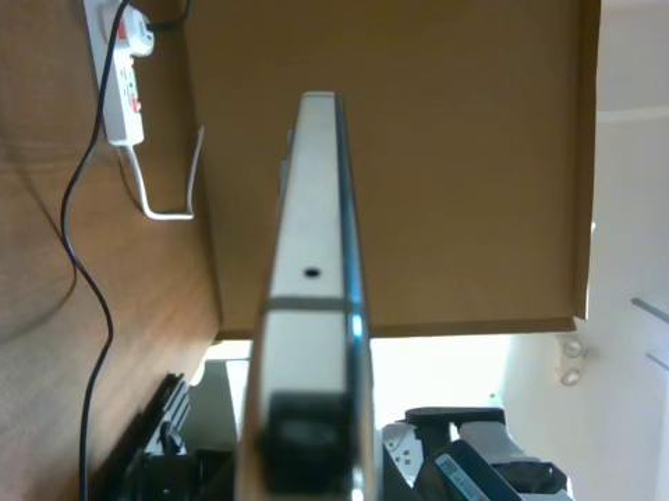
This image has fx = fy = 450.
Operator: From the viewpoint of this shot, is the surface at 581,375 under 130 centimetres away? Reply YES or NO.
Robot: NO
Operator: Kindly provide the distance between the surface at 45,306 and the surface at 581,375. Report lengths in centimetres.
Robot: 335.7 centimetres
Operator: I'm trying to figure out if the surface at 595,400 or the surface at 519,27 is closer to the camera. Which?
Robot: the surface at 519,27
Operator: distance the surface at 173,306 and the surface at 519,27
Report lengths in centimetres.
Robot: 80.8 centimetres
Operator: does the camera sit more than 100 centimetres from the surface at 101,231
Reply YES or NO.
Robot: NO
